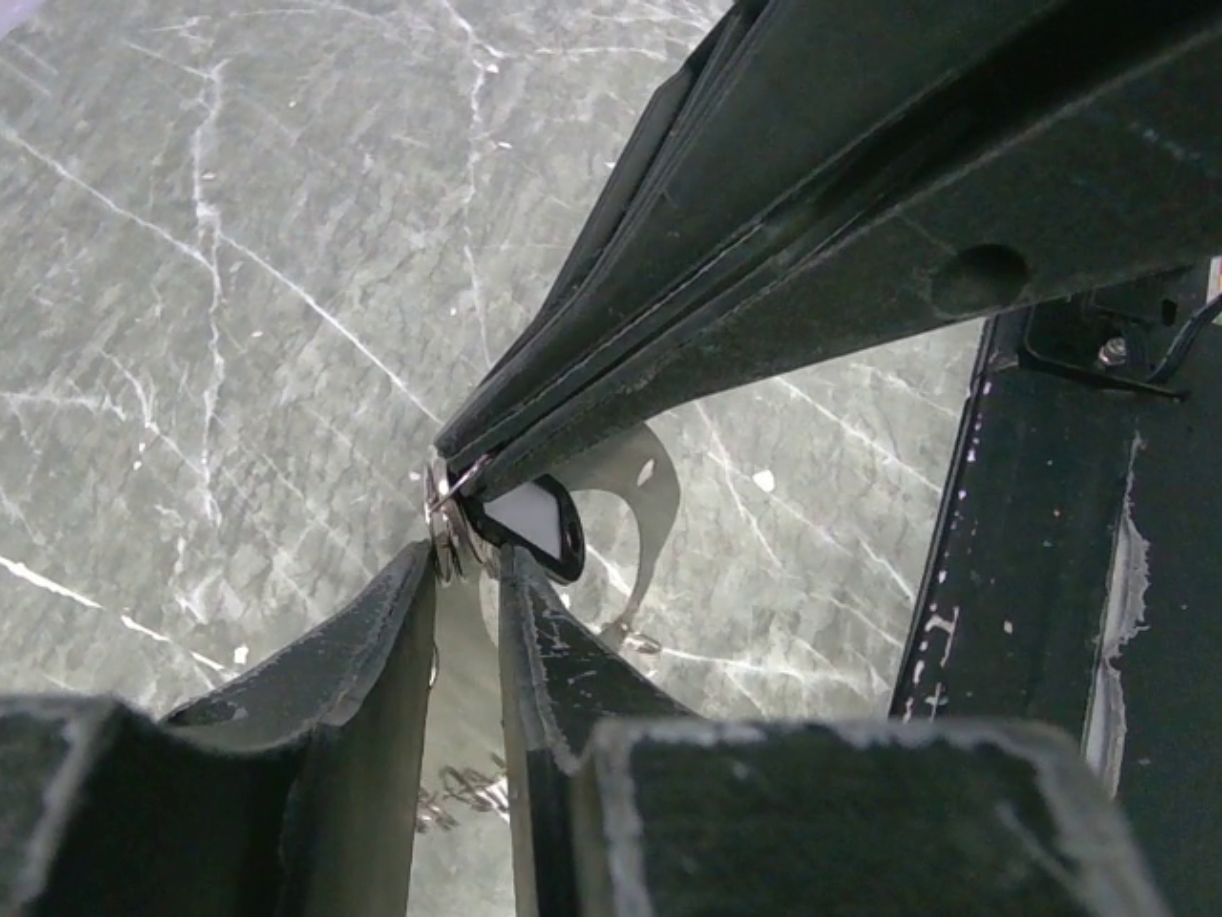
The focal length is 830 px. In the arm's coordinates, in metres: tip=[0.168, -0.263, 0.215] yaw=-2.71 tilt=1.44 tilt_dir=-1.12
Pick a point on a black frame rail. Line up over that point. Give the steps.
Black frame rail: at (1030, 574)
Where the gripper would land: (466, 560)
Offset right in the image ~ 0.199 m
Offset up in the image ~ 0.076 m
Image right, in the arm's axes = (cos(yaw), sin(yaw)) = (cos(-2.71), sin(-2.71)) = (-0.908, -0.418)
Image up, in the arm's axes = (-sin(yaw), cos(yaw)) = (0.418, -0.908)
Move = offset right * image right + offset up * image up = 0.199 * (-0.908, -0.418) + 0.076 * (0.418, -0.908) = (-0.149, -0.152) m
New position = tip + move = (0.168, -0.263) + (-0.149, -0.152) = (0.019, -0.415) m
Length of the move = sqrt((-0.149)**2 + (-0.152)**2) = 0.213 m
Lined up already (within 0.02 m)? 0.213 >= 0.02, so no
